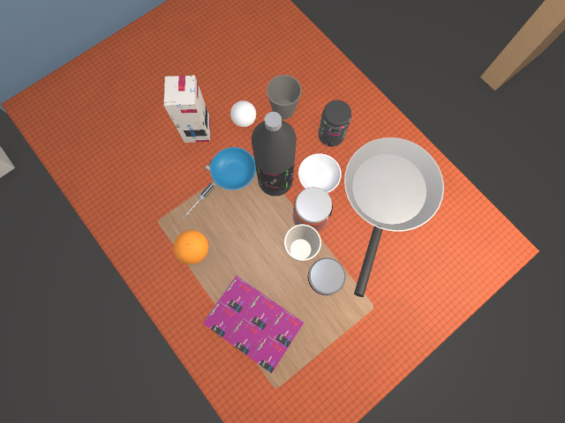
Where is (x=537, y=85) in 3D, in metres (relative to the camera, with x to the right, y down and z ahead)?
(1.409, -0.701, 2.121)

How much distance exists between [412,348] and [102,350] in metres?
1.46

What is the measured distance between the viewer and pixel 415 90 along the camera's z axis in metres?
2.11

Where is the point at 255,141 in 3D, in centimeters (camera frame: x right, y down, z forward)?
(-5.1, -13.3, 72.9)

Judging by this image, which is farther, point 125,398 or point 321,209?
point 125,398

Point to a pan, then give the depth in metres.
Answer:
[391,191], 0.961 metres

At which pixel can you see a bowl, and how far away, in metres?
(233, 168), 0.973 metres

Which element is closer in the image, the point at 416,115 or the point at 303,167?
the point at 303,167

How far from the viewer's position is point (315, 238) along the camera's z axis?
2.818 ft

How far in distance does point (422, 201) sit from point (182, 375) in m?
1.35

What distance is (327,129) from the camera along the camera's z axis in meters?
0.91

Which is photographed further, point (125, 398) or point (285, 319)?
point (125, 398)

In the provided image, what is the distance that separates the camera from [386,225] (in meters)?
0.93

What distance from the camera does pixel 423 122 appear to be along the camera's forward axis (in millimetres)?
2058

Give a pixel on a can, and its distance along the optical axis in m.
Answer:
(327, 276), 0.873 m

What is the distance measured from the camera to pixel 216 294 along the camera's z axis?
896mm

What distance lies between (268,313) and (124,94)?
2.278 ft

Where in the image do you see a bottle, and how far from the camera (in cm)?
(274, 154), 72.4 cm

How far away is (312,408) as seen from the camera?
836mm

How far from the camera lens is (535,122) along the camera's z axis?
81.19 inches

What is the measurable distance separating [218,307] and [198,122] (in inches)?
16.93
